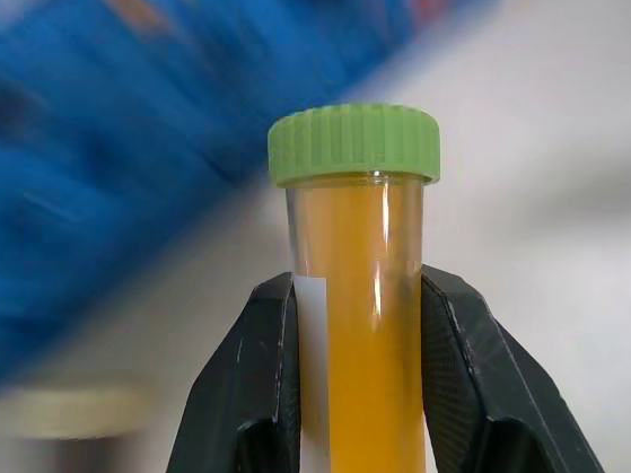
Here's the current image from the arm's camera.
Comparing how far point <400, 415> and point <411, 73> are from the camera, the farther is point <411, 73>.
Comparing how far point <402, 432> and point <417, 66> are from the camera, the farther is point <417, 66>.
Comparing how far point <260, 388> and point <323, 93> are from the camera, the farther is point <323, 93>.
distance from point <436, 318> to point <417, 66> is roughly 12.1 centimetres
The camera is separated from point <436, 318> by 7.7 centimetres.
